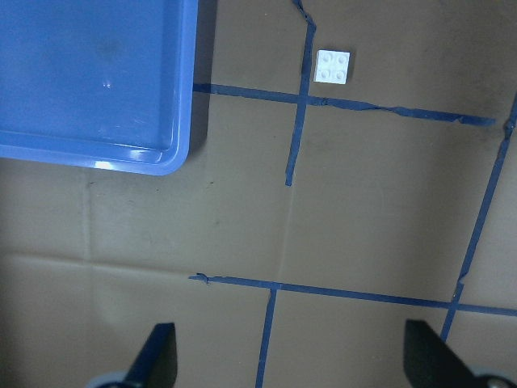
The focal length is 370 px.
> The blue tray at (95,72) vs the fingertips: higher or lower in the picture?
In the picture, the blue tray at (95,72) appears higher than the fingertips.
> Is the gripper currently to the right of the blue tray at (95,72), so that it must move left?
Yes.
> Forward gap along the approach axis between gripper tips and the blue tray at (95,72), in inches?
Close to 10.8 inches.
